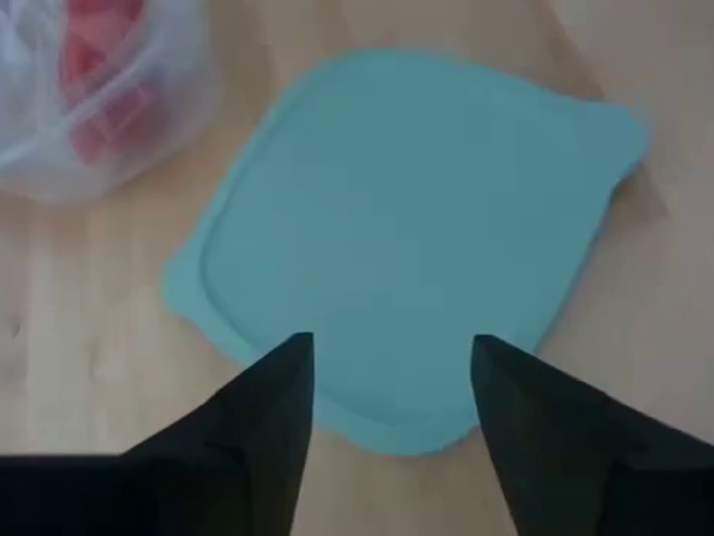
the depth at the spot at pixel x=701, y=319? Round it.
About 16 cm from the camera.

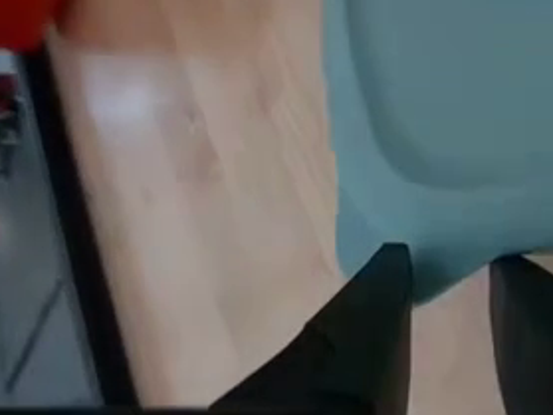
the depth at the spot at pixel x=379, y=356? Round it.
About 7 cm from the camera.

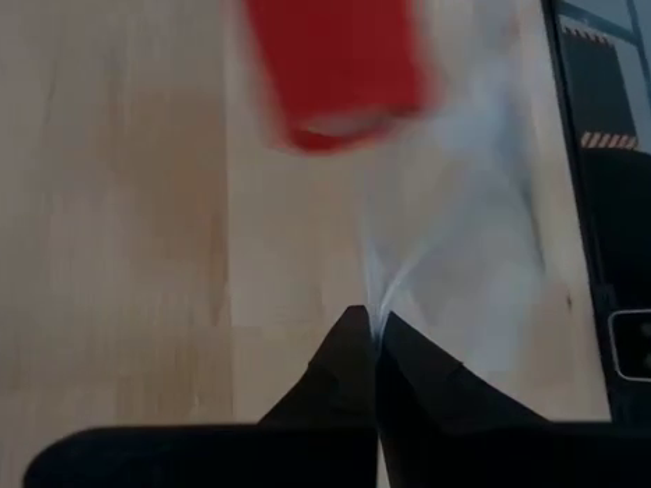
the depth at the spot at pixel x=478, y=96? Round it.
About 29 cm from the camera.

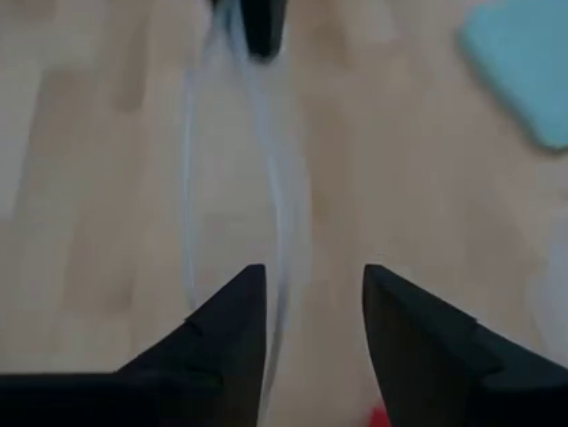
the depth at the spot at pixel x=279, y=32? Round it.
About 12 cm from the camera.

